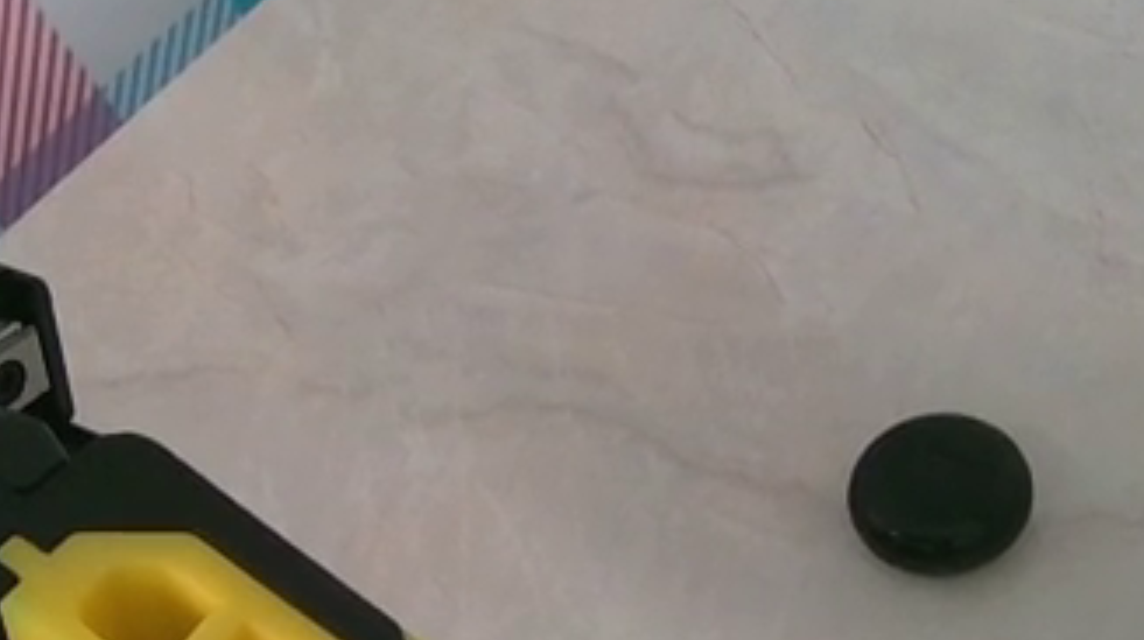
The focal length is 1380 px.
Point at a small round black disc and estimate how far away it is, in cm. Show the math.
Location: (942, 484)
Endpoints: (851, 494), (1030, 494)
Apparent size = 1030 - 851 = 179 px
Physical size ~ 4.7 cm
Depth = focal length * physical size / apparent size = 1380 * 4.7 / 179 = 36.2 cm
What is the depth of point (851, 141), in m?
0.48
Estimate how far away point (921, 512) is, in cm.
37.8
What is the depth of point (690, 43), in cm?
54.4
